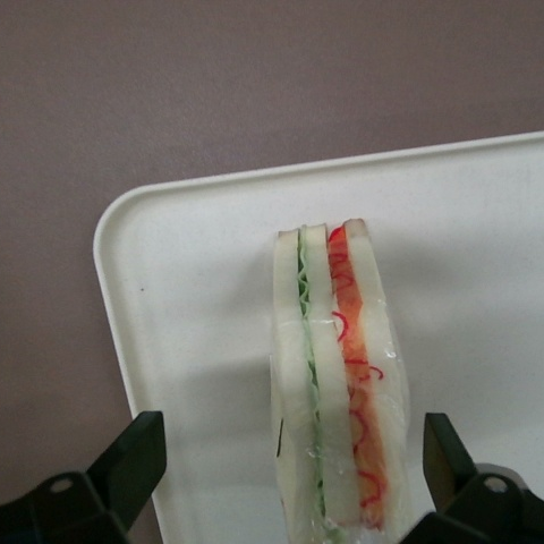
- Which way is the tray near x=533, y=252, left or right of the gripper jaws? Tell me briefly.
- Right, as far as I can tell.
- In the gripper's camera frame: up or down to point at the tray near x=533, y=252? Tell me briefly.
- Up.
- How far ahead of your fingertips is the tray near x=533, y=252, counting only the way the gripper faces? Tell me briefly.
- 97 mm more.
